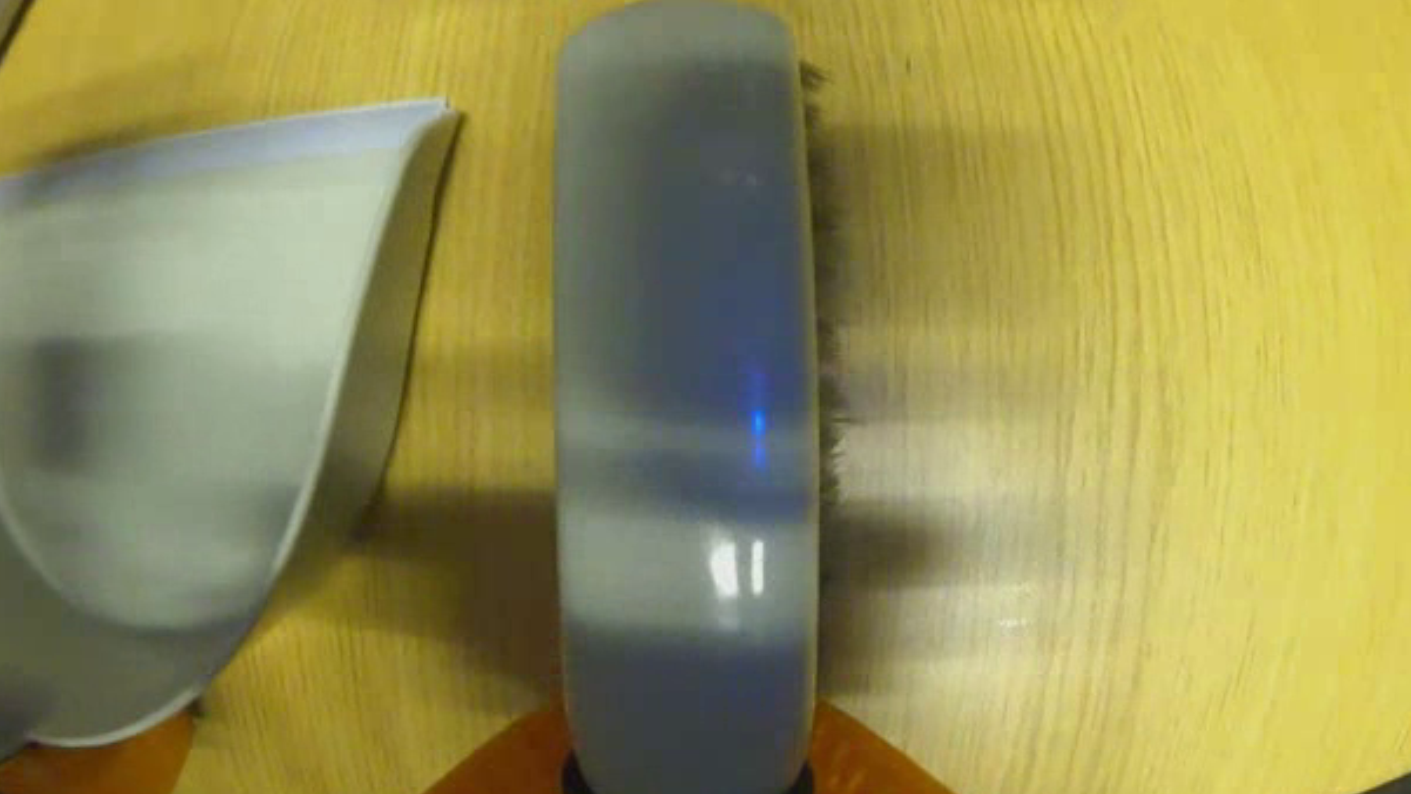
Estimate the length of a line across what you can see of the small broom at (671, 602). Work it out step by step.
Actual span ≈ 3.5 cm
Opposite edges: (559, 602), (818, 602)
Apparent span = 818 - 559 = 259 px
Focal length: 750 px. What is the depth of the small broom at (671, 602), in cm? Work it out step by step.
Distance from the camera = focal length · actual span / apparent span = 750 · 3.5 / 259 = 10.1 cm
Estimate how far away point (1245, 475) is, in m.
0.13
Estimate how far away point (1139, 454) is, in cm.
13.0
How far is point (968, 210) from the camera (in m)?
0.13
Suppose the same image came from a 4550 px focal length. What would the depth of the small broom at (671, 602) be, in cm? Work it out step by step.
Distance from the camera = focal length · actual span / apparent span = 4550 · 3.5 / 259 = 61.5 cm
